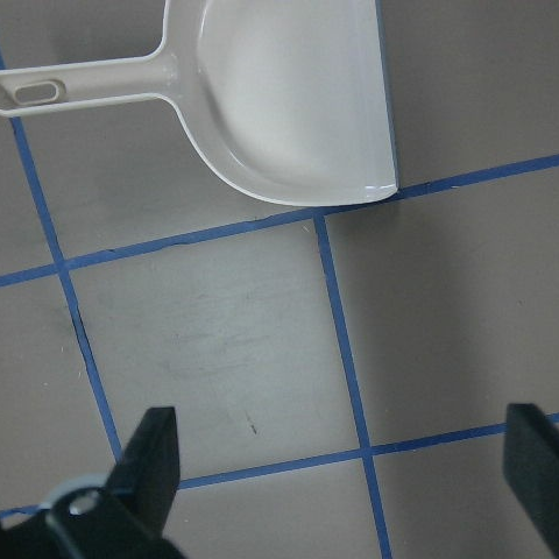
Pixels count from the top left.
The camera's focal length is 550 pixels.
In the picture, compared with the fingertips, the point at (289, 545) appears lower.
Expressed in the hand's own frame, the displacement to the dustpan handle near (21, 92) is 21.3cm to the left, 12.0cm up and 24.6cm forward.
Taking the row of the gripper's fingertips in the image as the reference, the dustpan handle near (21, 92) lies above it.
